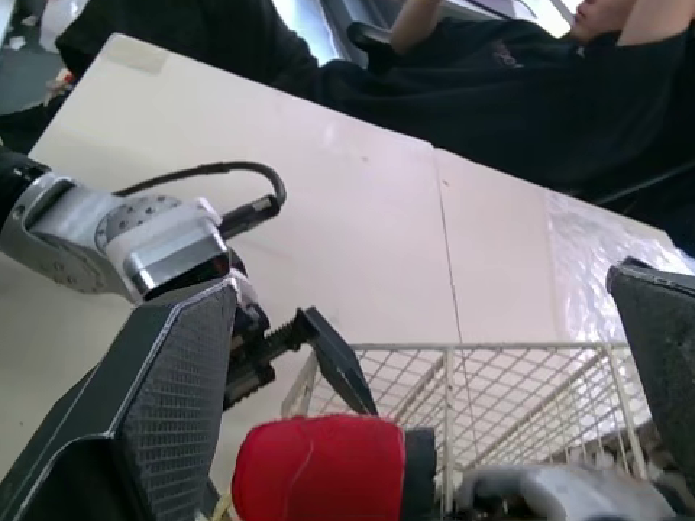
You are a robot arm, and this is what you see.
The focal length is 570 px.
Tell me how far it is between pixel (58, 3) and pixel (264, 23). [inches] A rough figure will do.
About 35 inches, straight-line.
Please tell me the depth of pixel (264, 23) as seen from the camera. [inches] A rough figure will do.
Somewhere near 38 inches.
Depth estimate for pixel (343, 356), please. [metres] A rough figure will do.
0.29 metres.
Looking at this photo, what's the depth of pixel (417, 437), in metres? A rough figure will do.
0.13 metres from the camera.
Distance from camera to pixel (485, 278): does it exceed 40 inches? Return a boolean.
False
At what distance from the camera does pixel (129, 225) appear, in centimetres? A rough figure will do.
Close to 30 centimetres.
